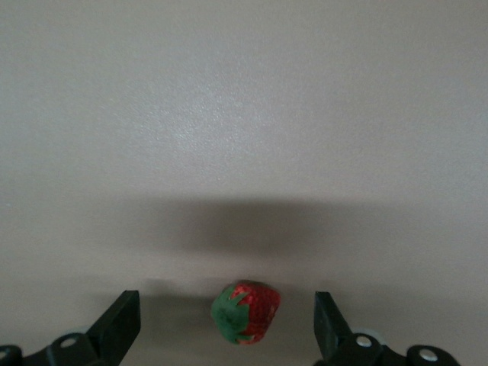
Wider than 1.7 inches? I mean the berry. True or false?
false
distance from camera to the berry, in inches? No need to be exact. Tell me briefly.
Looking through the camera, the berry is about 6 inches away.
